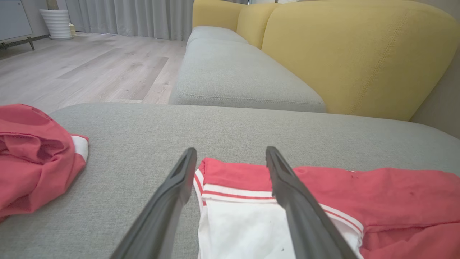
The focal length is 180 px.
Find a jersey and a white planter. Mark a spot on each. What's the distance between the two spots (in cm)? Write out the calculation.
Jersey: pixel (395, 194), depth ≈ 20.5 cm
White planter: pixel (57, 23), depth ≈ 225.8 cm
Gap across the image ≈ 307.7 cm
Depth gap = 225.8 - 20.5 = 205.3 cm
Straight-line distance = sqrt(gap across the image^2 + depth gap^2) = sqrt(307.7^2 + 205.3^2) = 369.9 cm
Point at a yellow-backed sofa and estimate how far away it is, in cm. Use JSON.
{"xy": [359, 54], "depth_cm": 56.3}
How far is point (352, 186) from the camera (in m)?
0.20
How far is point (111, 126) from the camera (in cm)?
29.3
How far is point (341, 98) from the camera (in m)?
0.64
